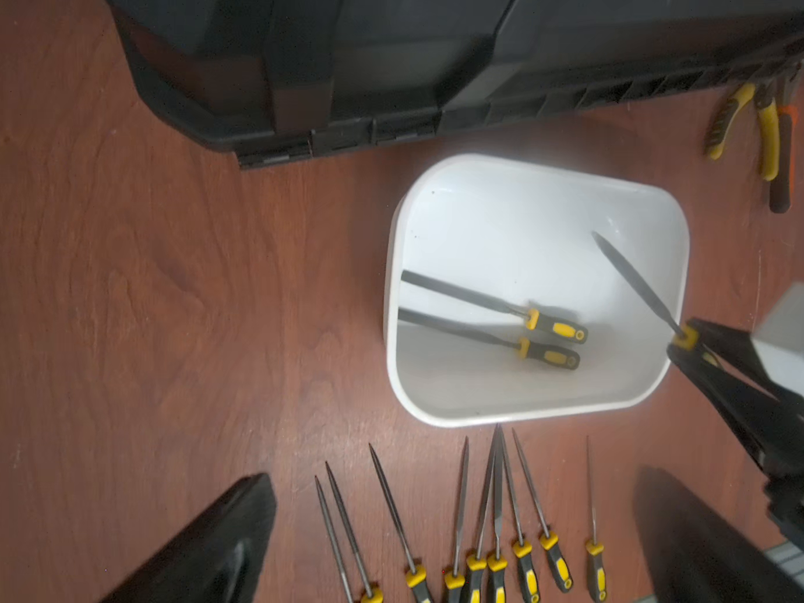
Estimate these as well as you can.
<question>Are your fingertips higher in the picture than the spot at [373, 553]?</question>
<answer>yes</answer>
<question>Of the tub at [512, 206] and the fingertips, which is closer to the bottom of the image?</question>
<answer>the fingertips</answer>
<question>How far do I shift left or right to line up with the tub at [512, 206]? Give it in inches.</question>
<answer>1.8 in right</answer>
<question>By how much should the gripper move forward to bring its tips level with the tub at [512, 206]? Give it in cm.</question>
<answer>24.6 cm</answer>
